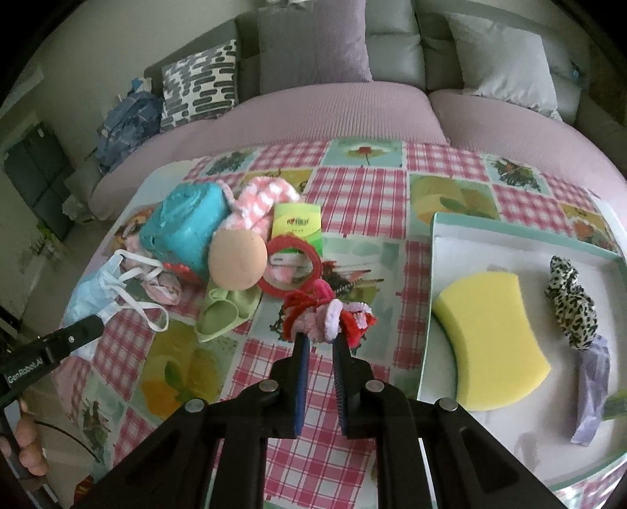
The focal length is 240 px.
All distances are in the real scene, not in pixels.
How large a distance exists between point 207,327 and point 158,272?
0.322ft

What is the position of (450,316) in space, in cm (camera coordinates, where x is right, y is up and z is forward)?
(9.0, -2.7, 14.5)

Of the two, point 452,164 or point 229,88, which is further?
point 229,88

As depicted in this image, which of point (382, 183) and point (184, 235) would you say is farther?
point (382, 183)

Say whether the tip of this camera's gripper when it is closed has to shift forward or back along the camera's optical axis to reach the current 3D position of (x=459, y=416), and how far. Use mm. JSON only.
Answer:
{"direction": "back", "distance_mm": 73}

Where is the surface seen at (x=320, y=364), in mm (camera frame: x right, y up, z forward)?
(2, -68, 176)

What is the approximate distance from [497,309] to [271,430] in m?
0.158

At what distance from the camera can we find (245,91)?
775 mm

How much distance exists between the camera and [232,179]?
0.355 meters

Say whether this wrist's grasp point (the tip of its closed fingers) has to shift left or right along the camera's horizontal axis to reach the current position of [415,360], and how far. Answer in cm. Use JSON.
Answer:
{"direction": "right", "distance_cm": 7.2}

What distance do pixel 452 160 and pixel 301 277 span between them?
0.910 feet

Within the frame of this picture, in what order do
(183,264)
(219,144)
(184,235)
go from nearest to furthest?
(184,235) < (183,264) < (219,144)

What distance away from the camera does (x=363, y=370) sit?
86mm

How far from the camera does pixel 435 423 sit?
0.196ft

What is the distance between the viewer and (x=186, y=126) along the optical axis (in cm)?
74.2

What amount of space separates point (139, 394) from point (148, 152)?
949mm

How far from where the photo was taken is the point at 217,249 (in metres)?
0.176

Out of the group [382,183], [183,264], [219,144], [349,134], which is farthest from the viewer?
[219,144]

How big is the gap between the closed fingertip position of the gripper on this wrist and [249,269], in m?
0.082

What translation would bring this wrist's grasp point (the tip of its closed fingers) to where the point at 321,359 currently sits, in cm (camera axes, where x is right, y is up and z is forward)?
(0.2, -2.8, 4.9)

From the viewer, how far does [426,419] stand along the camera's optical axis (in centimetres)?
6.2

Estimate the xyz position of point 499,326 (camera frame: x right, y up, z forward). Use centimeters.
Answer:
(12.3, -3.4, 12.7)

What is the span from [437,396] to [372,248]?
0.146 metres

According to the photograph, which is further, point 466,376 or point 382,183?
point 382,183

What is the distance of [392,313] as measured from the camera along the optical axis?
188mm

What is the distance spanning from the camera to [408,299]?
19.1 centimetres

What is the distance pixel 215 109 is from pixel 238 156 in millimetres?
639
